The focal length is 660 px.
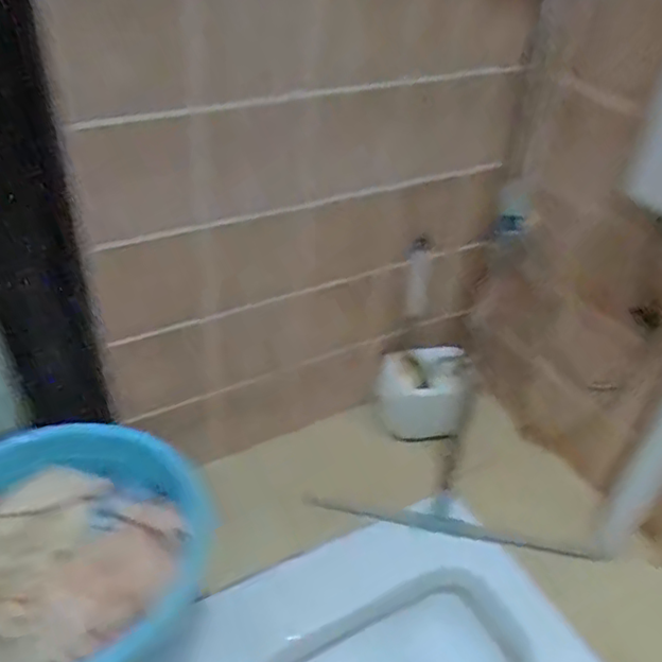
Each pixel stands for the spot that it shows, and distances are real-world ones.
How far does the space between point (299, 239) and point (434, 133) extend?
29.8 centimetres

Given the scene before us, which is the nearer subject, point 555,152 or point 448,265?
point 555,152

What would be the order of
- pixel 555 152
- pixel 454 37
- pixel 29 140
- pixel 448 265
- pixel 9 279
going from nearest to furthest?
pixel 29 140 → pixel 9 279 → pixel 454 37 → pixel 555 152 → pixel 448 265

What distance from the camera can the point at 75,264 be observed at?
0.768m

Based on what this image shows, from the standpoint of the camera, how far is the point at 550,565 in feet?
3.495

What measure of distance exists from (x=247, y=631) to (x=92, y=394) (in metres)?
0.412

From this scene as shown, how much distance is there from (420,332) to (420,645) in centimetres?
53.1

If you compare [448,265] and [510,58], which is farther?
[448,265]

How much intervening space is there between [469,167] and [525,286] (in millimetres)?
220

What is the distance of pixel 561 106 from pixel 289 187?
1.418ft

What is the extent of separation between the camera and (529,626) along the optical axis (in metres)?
0.946

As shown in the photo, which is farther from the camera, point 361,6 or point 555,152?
point 555,152

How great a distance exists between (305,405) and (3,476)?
54.8cm

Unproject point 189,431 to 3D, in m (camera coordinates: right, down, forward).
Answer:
(-0.237, 0.168, 1.107)

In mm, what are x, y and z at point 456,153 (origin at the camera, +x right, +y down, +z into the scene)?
(203, -287, 1071)

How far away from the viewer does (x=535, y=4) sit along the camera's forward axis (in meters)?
0.922

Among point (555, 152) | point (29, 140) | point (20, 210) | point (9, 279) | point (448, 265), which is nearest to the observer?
point (29, 140)

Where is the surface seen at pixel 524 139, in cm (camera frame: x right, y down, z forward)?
(30.3, -29.9, 103.8)

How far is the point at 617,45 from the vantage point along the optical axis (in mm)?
980

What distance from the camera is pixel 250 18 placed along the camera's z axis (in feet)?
2.395

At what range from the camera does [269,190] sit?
103.8cm

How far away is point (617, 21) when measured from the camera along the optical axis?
960 millimetres

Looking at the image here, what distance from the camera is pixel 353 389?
1.241 m
